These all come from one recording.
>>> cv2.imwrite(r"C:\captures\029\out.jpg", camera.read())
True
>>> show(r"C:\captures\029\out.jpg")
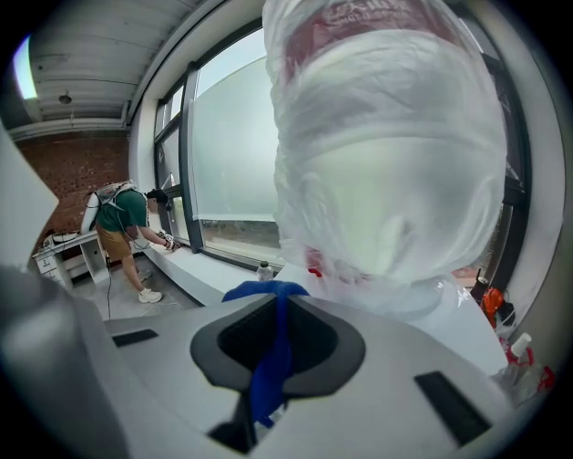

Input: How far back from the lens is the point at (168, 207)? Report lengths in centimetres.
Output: 162.8 cm
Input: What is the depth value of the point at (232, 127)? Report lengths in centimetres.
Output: 86.3 cm
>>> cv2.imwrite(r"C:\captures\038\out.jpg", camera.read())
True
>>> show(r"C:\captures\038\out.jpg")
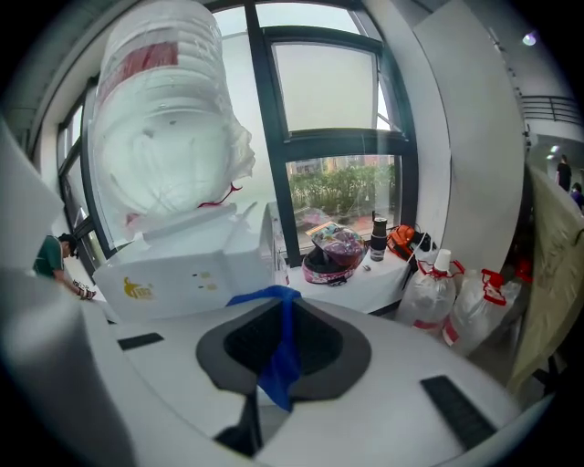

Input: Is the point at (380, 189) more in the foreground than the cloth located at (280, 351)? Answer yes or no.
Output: No
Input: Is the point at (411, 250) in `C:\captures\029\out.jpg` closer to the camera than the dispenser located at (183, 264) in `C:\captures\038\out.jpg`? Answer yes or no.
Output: Yes
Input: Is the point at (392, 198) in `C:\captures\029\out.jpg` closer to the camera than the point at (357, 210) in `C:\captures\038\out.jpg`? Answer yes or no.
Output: Yes
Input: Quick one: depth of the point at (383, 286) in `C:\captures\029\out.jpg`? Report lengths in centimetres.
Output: 11.1 cm
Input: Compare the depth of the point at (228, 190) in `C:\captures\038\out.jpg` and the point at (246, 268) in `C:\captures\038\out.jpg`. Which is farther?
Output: The point at (228, 190) in `C:\captures\038\out.jpg`
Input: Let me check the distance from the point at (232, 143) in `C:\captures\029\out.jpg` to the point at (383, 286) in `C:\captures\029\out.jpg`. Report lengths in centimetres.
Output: 116.5 cm
